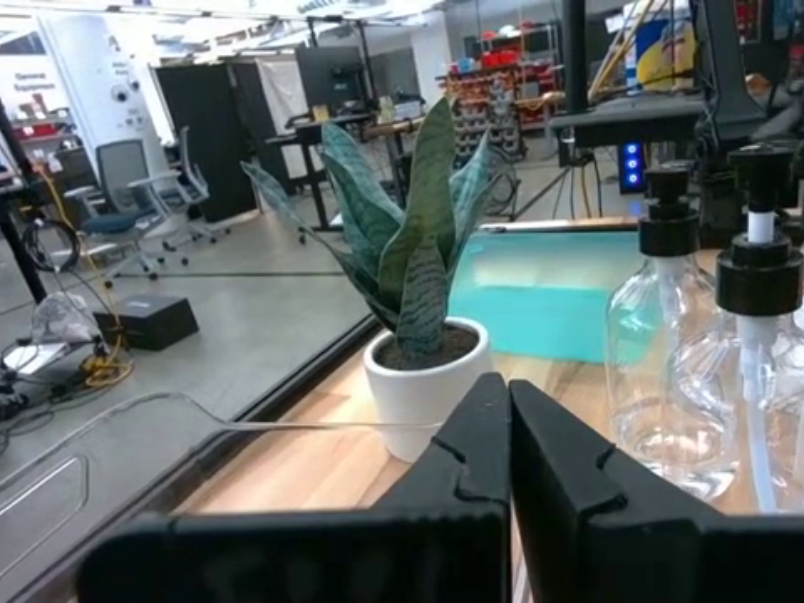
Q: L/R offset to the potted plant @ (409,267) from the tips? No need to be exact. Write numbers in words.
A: Five centimetres to the left.
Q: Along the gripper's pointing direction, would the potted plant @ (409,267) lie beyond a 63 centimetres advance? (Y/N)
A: N.
